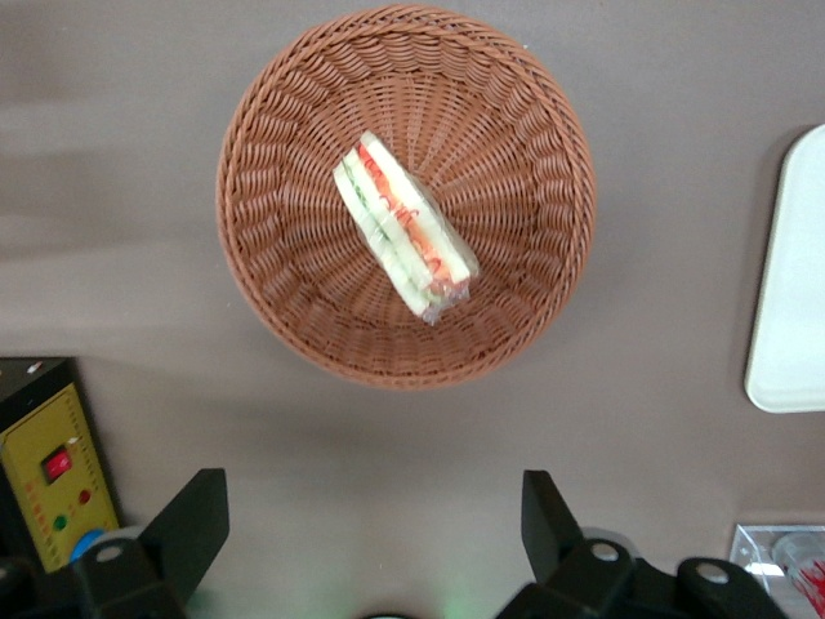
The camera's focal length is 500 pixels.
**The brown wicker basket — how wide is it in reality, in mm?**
285 mm

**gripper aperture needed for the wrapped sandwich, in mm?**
56 mm

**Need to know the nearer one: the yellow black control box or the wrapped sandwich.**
The wrapped sandwich

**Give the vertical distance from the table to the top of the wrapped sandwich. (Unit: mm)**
131 mm

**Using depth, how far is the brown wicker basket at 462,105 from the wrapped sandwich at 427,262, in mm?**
146 mm

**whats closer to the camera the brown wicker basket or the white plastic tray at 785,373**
The brown wicker basket

